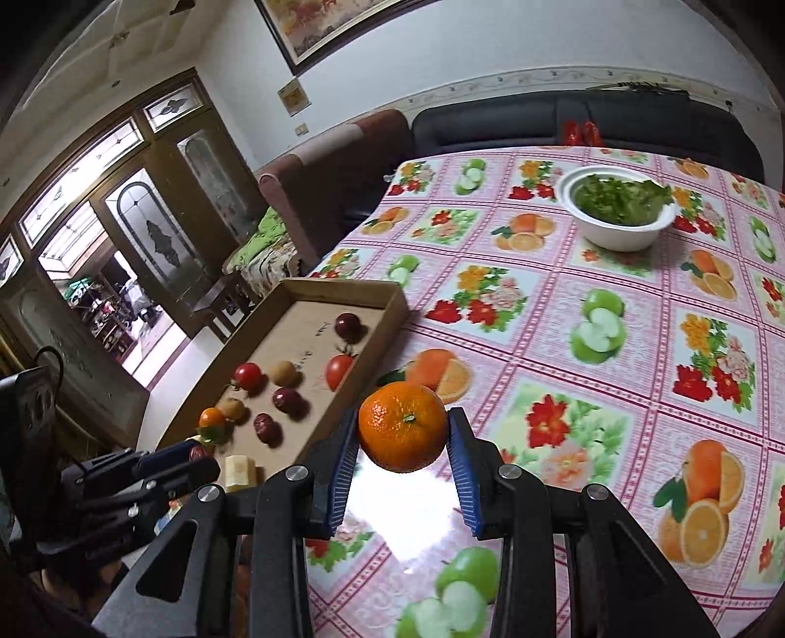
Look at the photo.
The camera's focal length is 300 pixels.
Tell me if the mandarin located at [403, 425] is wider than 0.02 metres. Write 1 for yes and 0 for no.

1

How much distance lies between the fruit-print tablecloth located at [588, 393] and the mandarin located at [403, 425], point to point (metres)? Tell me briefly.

roughly 0.162 metres

